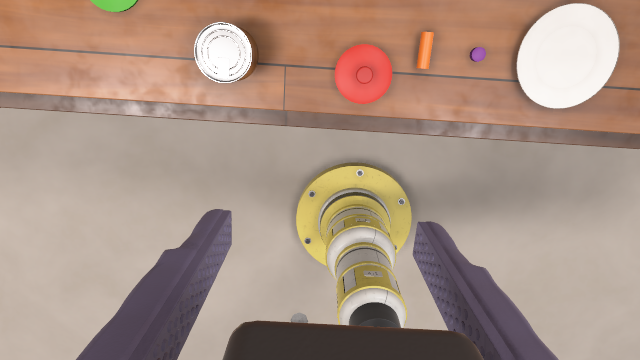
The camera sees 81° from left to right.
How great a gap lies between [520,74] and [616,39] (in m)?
0.123

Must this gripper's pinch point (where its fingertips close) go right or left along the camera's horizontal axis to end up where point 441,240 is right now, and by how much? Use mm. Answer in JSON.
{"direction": "right", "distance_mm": 46}

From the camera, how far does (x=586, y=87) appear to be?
498mm

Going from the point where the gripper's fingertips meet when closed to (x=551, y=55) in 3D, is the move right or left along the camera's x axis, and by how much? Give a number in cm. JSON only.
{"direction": "right", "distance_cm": 29.9}

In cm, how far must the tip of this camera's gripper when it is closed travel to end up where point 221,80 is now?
35.0

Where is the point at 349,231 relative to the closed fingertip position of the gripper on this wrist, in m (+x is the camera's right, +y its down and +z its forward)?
(0.083, 0.124, 0.908)

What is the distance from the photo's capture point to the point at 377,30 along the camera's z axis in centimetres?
48.5

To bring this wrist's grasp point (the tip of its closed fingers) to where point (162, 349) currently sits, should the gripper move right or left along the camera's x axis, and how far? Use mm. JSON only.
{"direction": "left", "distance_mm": 40}

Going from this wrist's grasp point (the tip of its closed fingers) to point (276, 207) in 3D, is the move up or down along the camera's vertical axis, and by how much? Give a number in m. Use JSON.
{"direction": "down", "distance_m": 0.079}

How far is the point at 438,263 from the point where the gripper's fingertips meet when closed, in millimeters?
52

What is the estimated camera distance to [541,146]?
4.343ft

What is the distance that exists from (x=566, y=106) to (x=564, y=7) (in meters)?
0.125

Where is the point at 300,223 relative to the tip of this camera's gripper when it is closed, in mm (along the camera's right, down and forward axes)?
(-73, 135, 1202)

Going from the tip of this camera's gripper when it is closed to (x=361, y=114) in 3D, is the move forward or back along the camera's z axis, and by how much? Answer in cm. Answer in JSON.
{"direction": "forward", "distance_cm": 35.1}

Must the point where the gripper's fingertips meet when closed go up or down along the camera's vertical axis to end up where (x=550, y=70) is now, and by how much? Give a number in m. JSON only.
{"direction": "up", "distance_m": 0.167}

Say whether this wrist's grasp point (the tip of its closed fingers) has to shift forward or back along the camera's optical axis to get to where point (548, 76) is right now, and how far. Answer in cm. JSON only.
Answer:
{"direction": "forward", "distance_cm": 32.9}

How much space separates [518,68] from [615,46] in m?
0.123

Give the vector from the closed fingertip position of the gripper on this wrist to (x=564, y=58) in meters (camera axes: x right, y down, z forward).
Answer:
(0.317, -0.182, 0.322)

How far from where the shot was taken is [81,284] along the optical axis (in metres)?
1.505

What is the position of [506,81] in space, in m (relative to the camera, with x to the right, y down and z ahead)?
(0.250, -0.132, 0.504)
